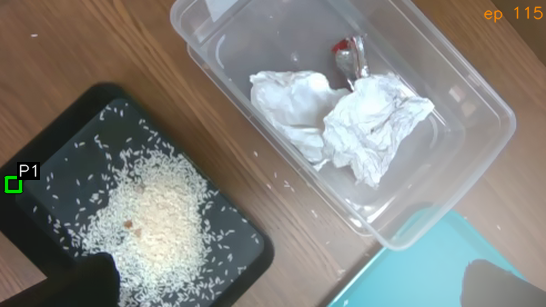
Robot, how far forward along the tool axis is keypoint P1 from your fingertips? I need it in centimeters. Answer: About 26.7cm.
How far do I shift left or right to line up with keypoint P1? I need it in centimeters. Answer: Left by 31.0cm.
